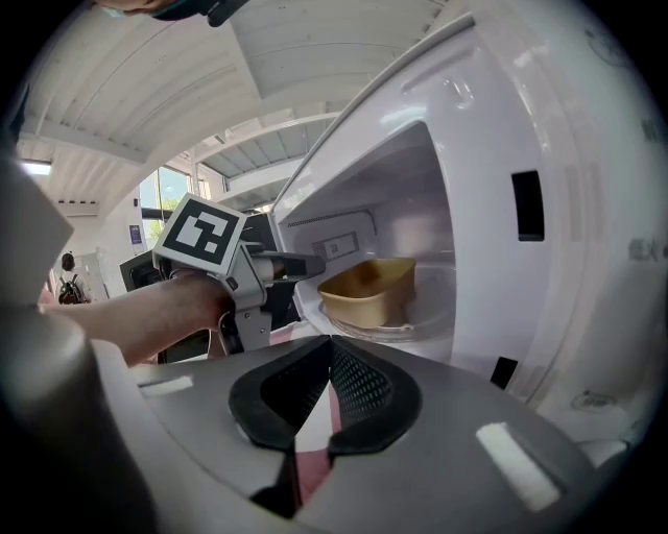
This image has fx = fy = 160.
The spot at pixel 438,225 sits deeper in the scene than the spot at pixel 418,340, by 13.5 centimeters.
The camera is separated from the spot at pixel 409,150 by 7.9 centimeters.
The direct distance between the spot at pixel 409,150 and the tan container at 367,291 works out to 25.0 centimeters.
